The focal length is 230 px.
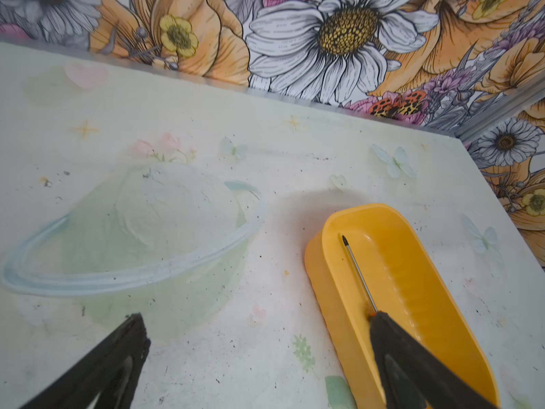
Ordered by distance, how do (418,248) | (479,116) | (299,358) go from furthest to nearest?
(479,116), (418,248), (299,358)

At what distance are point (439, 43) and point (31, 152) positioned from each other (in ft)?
2.184

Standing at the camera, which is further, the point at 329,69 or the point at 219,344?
the point at 329,69

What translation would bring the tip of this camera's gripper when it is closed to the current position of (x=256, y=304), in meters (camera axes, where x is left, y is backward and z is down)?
(0.015, -0.177, 0.061)

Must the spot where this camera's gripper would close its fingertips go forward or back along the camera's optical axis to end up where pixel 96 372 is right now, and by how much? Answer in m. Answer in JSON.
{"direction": "back", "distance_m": 0.029}

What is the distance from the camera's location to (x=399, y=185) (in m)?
0.497

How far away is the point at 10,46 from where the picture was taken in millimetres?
292

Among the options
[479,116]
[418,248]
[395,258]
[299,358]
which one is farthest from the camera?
[479,116]

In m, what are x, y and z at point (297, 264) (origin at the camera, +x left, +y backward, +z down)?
(-0.032, -0.315, 0.075)

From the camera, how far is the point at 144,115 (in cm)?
32.4

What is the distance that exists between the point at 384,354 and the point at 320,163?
0.364 metres

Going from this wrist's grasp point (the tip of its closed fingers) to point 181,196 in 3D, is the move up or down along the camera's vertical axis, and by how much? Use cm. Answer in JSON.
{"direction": "up", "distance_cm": 5.9}

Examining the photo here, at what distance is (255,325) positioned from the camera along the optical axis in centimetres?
26.2

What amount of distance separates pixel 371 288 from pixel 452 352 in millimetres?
112

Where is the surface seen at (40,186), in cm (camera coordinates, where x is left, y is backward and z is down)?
(25.1, -23.6, -1.8)

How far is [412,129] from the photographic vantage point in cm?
64.3

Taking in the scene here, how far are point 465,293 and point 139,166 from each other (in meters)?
0.560

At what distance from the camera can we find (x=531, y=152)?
2.082 ft

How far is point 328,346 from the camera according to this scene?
28.4 centimetres

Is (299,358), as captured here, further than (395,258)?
No

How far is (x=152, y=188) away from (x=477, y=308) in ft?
1.819

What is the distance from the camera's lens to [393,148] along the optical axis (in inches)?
22.04

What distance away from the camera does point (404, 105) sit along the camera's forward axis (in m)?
0.571

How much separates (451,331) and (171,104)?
0.492 metres

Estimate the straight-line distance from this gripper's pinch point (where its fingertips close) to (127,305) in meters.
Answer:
0.194

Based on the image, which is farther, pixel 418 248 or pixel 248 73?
pixel 248 73

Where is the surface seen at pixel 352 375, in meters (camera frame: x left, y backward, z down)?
(-0.086, -0.257, 0.173)
